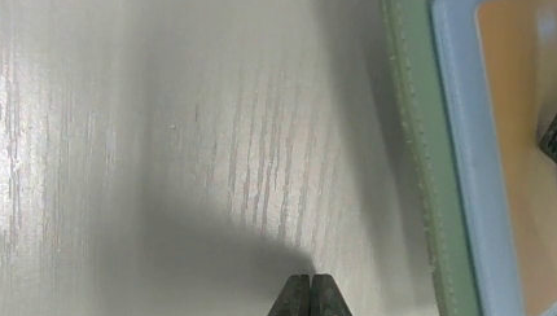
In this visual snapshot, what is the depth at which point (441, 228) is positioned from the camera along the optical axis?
0.13 metres

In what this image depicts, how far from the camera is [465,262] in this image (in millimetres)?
136

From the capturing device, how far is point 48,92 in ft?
0.41

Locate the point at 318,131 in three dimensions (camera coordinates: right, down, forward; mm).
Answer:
(10, -7, 145)

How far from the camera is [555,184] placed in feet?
0.49

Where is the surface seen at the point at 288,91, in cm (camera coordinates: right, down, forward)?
(0.3, -1.6, 14.2)

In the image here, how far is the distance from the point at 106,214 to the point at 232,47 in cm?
4.9

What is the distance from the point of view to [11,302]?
128 mm

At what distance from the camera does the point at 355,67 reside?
0.480ft

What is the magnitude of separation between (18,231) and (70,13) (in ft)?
0.16

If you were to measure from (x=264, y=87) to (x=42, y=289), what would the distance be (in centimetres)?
7.0

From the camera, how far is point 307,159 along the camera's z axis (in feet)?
0.48

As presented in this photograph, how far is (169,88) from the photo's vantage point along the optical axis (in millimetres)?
134

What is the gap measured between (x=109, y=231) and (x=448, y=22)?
0.09 metres

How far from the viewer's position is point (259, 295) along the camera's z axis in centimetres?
14.6

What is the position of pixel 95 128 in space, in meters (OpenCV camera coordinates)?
(-0.041, -0.006, 0.130)

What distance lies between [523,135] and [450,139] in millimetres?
24

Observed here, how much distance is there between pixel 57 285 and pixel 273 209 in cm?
5.4
